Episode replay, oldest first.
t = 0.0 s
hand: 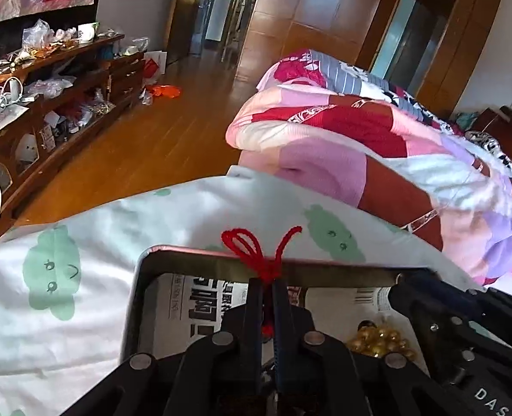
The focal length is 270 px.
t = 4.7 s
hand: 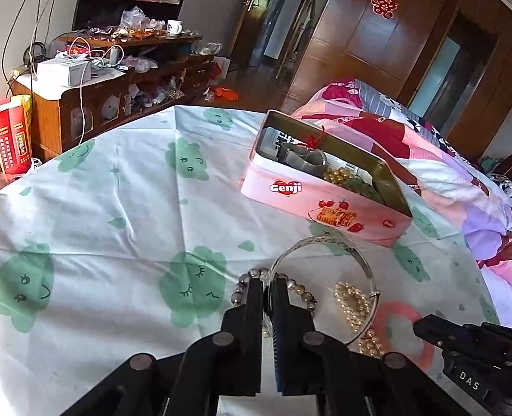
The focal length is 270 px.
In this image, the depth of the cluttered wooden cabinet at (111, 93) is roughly 1.003m.
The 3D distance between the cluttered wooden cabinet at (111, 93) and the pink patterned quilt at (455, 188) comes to 1.399m.
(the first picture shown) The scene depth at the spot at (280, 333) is 0.080m.
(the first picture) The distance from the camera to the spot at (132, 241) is 0.160m.
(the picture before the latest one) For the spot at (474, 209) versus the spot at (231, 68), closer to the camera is the spot at (474, 209).
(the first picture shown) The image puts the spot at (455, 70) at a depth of 2.019m.
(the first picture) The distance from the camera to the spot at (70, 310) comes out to 0.113m.
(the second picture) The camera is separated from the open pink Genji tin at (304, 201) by 0.260m.
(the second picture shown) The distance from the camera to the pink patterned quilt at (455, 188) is 0.634m.
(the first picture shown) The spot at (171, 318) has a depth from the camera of 0.132m.
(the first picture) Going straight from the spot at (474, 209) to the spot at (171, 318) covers 0.608m.
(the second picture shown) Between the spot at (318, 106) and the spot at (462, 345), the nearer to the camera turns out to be the spot at (462, 345).
